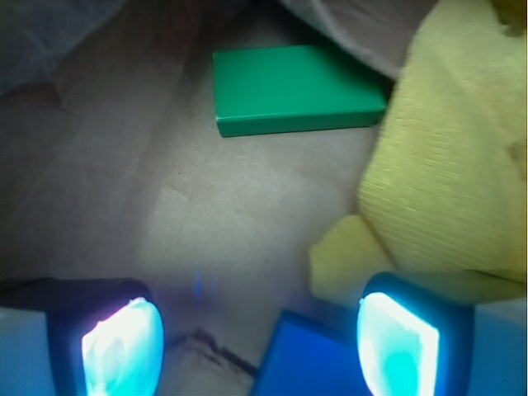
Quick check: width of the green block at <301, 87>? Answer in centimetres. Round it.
3

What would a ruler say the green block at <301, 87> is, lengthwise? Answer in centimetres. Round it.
6

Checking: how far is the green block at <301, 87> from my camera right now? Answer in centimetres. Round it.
10

